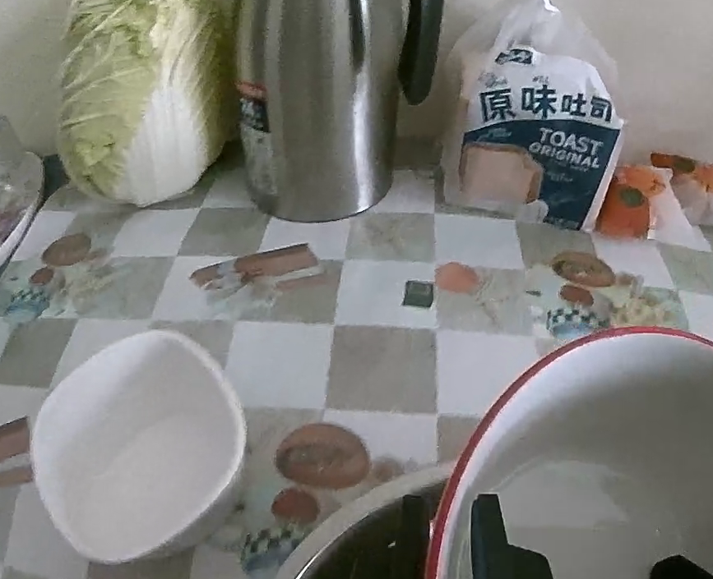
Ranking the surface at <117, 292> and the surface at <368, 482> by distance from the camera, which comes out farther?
surface at <117, 292>
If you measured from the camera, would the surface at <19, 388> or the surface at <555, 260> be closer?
surface at <19, 388>
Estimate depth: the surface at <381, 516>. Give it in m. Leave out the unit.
0.192
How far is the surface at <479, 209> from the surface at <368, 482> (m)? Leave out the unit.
0.249
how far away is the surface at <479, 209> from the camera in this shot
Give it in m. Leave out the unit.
0.412
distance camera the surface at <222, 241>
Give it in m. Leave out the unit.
0.394
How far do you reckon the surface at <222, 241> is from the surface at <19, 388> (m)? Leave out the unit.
0.195
